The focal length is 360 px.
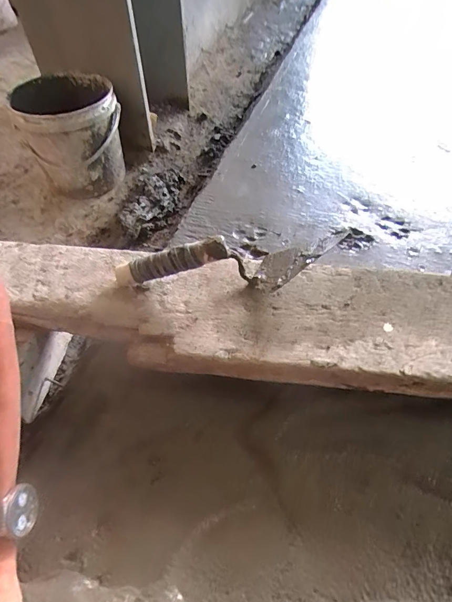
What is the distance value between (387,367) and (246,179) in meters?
0.504

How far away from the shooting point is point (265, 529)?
14.12 inches

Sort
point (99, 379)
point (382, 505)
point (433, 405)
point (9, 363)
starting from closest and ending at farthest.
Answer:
point (9, 363) < point (382, 505) < point (433, 405) < point (99, 379)

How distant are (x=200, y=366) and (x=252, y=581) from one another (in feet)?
0.681

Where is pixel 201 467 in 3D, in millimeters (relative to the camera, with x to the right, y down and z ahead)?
(-28, 184, 395)

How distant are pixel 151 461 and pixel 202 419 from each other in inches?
2.81

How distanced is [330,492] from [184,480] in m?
0.156

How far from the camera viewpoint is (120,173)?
859mm

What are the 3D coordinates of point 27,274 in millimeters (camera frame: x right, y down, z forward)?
(-264, -35, 477)

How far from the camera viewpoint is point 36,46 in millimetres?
844

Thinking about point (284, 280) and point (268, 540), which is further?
point (284, 280)

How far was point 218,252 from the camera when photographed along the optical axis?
41.9cm

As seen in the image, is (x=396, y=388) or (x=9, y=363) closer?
(x=9, y=363)

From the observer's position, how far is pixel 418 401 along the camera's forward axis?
0.435 m

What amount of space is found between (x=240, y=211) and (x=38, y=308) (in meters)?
0.396

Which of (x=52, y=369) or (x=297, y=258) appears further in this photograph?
(x=52, y=369)

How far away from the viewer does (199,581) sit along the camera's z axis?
0.332 m

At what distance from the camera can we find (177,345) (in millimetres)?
401

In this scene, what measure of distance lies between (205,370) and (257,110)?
882 mm

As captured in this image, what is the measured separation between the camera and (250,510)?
0.369 m

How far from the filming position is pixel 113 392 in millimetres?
458

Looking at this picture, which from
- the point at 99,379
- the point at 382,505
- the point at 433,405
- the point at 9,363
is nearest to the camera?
the point at 9,363

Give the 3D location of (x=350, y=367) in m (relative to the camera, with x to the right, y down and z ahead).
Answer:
(0.133, 0.072, 0.384)
